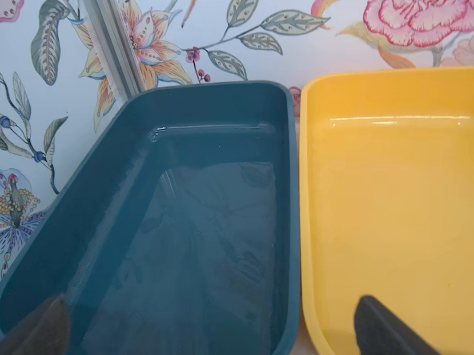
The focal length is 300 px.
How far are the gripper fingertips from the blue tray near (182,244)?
9.7 inches
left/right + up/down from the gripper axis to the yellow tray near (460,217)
9.6 inches to the right / 4.1 inches down
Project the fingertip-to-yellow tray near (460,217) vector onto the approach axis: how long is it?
6.7 inches
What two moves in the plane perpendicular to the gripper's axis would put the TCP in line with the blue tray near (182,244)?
1.4 inches to the left / 6.1 inches down
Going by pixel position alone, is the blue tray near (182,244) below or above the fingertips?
above
